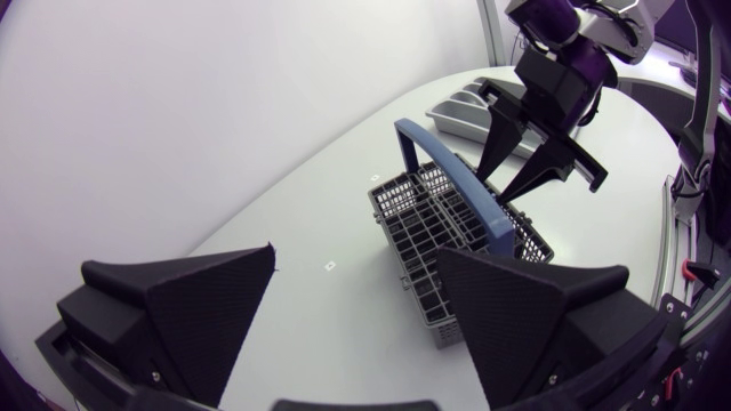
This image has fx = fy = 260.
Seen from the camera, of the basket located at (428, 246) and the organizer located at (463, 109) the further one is the organizer.
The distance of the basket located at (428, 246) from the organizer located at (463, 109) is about 47 cm.
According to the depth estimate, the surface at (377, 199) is 36 cm from the camera.
